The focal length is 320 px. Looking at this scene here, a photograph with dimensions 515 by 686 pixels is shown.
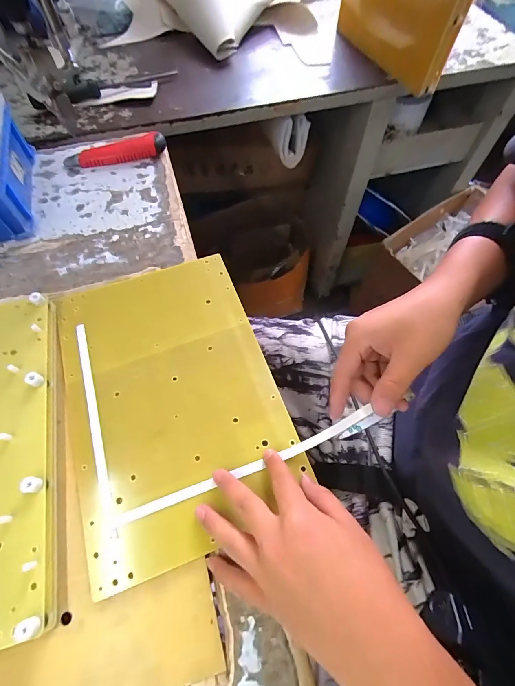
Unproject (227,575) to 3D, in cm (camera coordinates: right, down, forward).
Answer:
(-2.3, 17.4, 24.3)

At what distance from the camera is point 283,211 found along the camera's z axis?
105.8cm

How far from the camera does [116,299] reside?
14.65 inches

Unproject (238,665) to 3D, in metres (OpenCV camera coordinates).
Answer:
(-0.013, 0.232, 0.234)

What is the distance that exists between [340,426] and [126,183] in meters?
0.43

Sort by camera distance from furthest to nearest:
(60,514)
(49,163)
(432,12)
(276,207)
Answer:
(276,207) → (432,12) → (49,163) → (60,514)

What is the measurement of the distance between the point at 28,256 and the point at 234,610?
438mm

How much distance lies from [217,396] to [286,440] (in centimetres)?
7.8

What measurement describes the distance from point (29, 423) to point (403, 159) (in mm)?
893

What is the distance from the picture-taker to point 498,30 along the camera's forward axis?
69.2cm

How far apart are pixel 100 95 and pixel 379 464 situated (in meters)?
0.72

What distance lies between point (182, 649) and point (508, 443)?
27.9 cm

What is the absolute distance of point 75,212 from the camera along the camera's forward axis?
434 millimetres

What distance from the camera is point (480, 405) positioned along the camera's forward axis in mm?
250

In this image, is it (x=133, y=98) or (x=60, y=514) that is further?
(x=133, y=98)

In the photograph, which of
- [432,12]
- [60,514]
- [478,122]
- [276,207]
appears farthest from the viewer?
[276,207]

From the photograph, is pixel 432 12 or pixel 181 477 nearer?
pixel 181 477

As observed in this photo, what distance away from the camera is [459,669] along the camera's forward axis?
0.17m

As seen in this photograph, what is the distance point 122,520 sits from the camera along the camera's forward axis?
0.27 meters

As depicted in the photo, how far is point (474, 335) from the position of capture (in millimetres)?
349

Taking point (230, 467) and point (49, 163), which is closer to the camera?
point (230, 467)

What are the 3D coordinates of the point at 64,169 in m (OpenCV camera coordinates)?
(-0.278, -0.249, 0.467)

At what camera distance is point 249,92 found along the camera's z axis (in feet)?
1.91
